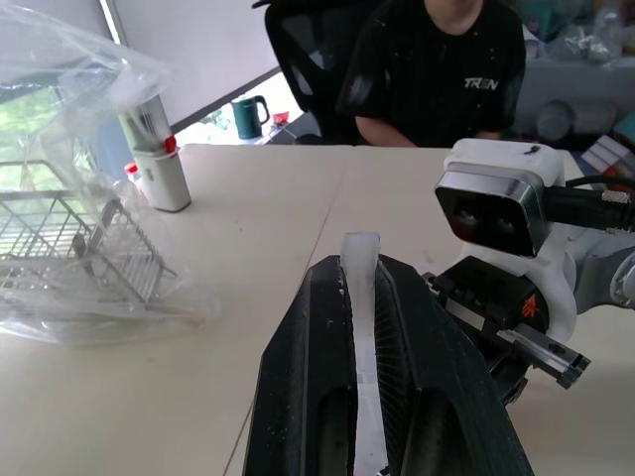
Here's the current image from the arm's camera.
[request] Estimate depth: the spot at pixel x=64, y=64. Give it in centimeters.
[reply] 31.0 centimeters
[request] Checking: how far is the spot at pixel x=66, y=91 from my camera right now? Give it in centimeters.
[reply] 31.2 centimeters
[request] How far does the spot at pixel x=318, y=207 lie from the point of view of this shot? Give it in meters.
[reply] 0.593 meters
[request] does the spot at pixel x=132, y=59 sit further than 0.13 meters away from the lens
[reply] yes
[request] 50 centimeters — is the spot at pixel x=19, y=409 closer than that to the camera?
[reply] yes
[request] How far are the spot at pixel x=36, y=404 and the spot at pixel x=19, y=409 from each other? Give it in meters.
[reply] 0.014 meters
